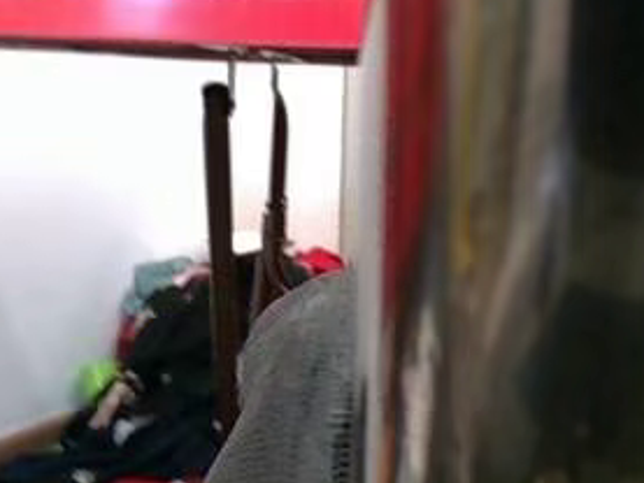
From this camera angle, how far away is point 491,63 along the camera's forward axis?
0.054 meters

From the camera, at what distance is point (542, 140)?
5.5 cm

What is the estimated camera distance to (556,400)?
0.059 meters

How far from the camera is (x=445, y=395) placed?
61 millimetres

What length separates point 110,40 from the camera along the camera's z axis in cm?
46.9

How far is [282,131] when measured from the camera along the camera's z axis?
0.965m

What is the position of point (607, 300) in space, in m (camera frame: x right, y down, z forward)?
(0.017, 0.004, 0.057)

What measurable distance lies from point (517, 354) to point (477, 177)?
1.1cm

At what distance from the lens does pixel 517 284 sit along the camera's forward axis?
0.058 metres

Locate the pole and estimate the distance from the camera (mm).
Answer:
(598, 203), 55 mm

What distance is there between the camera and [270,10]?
1.483ft

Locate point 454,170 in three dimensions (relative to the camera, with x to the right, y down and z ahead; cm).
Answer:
(0.8, -0.4, 5.7)
